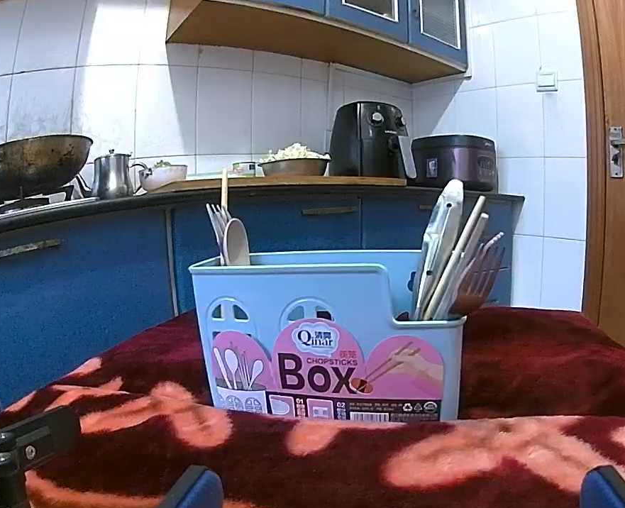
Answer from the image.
[request] Give the depth of the point at <570, 25> relative to the camera.
[reply] ~1.25 metres
[request] Is the distance from the camera to the point at <242, 141> smaller than the distance from the camera to the point at <339, 287>? (yes/no)
[reply] no
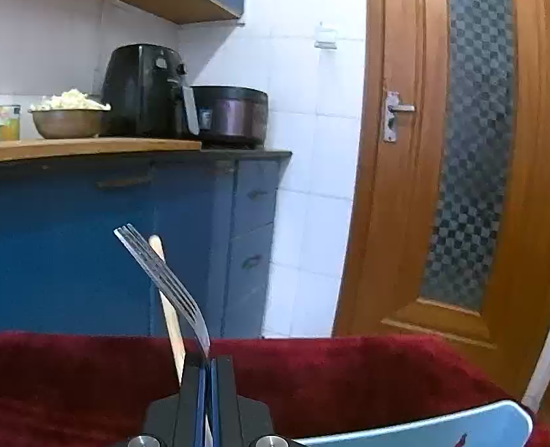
[request] Give the depth of the point at <420, 237> relative to the camera.
[reply] ~1.40 metres
[request] Is the distance from the camera to the point at <224, 151> smaller than the distance from the camera to the point at <499, 69>? (yes/no)
[reply] yes
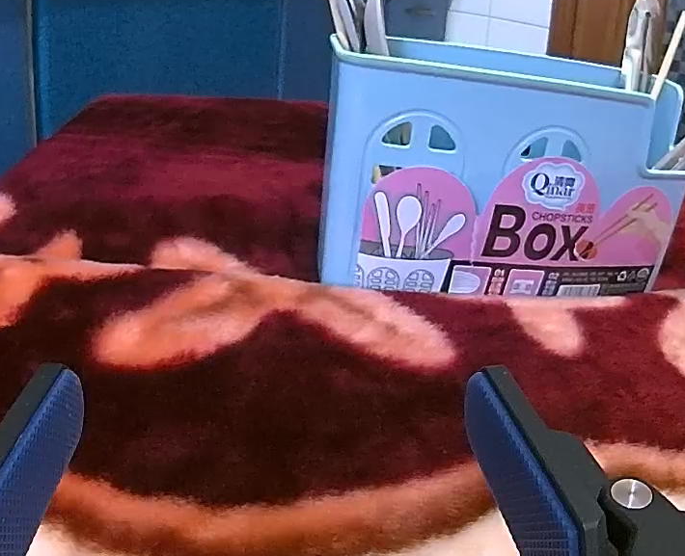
[request] Give the depth of the point at <31, 58> relative to the camera.
[reply] ~0.57 metres
[request] Is the distance from the camera to the point at <274, 514> smaller than the distance from the camera to the point at <76, 190>? (yes/no)
[reply] yes
